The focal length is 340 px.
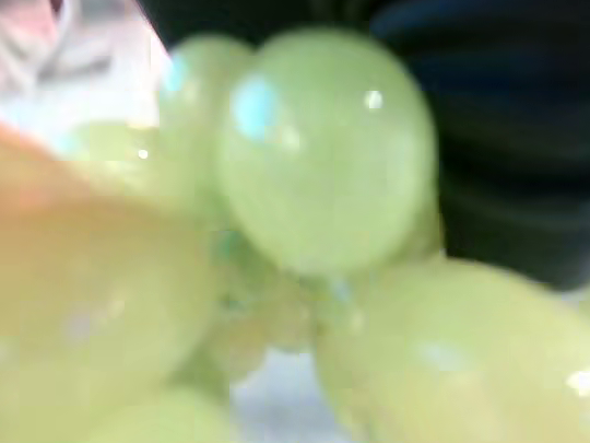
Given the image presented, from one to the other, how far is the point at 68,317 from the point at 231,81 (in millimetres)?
52

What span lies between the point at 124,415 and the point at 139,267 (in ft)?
0.096

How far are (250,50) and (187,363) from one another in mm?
63

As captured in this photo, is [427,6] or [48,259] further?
[48,259]

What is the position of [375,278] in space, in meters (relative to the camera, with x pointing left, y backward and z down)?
(-0.015, -0.062, 0.010)

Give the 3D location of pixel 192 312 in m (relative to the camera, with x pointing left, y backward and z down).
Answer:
(0.020, -0.068, 0.018)

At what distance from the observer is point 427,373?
0.052 m

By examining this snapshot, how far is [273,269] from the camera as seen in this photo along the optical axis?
0.070 metres

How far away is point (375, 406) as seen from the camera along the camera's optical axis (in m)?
0.059

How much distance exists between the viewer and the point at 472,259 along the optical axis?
65mm

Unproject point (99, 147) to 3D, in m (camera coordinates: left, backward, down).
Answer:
(0.037, -0.068, -0.014)

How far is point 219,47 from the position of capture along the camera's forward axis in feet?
0.206

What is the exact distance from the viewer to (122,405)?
2.62 inches

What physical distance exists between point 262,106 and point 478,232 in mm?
42

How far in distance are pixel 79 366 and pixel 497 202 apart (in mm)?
79

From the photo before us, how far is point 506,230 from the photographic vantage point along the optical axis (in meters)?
0.057

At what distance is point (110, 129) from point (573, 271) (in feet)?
0.304

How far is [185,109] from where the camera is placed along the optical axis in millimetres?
63

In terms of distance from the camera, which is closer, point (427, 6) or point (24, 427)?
point (427, 6)

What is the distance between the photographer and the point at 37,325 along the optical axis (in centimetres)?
6.4
